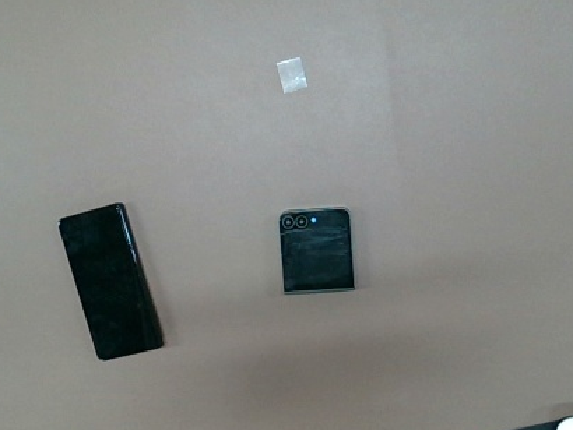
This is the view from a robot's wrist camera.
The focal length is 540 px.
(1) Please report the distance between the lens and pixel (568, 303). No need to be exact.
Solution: 54 cm
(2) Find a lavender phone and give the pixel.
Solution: Not in frame
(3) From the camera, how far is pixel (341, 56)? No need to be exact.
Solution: 53 cm
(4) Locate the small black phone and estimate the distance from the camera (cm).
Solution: (316, 250), 54 cm
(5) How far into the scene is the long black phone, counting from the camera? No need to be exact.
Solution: 56 cm
